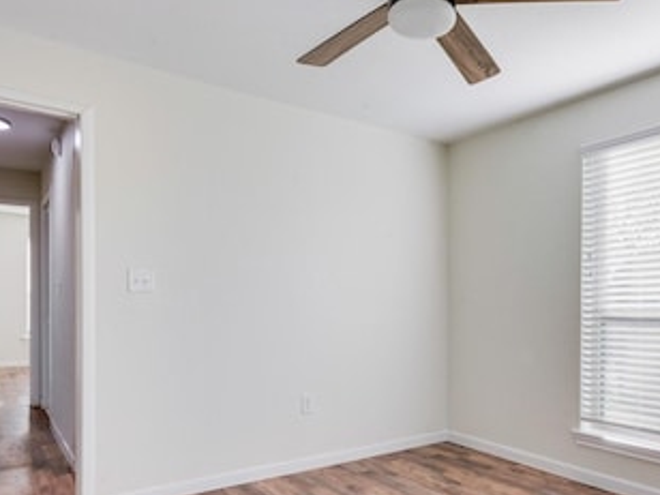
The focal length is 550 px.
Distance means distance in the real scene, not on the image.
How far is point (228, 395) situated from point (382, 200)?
1770 mm

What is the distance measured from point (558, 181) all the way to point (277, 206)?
184 cm

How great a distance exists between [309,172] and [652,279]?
89.2 inches

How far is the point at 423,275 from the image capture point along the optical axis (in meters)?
4.27

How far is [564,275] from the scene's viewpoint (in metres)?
3.37

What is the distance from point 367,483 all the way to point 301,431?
59 cm

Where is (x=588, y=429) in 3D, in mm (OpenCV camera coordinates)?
(1608, 1131, 3107)

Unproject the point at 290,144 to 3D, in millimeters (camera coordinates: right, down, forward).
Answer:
(-222, -653, 3765)

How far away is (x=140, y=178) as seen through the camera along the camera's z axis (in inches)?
129

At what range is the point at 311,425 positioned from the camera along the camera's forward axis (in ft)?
12.1

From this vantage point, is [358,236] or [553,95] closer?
[553,95]

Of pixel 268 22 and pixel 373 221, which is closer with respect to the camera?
pixel 268 22

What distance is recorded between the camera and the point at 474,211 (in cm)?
414

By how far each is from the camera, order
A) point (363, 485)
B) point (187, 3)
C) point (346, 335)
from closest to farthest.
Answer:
1. point (187, 3)
2. point (363, 485)
3. point (346, 335)

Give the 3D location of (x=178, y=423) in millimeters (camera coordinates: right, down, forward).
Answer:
(-841, 1028, 3235)

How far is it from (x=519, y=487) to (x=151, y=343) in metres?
2.31

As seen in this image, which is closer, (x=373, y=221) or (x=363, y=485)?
(x=363, y=485)

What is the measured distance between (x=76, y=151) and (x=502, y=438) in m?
3.29

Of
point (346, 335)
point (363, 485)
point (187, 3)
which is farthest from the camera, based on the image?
point (346, 335)

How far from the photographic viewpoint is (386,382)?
402cm

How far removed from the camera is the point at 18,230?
393 inches

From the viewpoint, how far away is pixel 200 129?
3462mm

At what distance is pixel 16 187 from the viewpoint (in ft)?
20.1
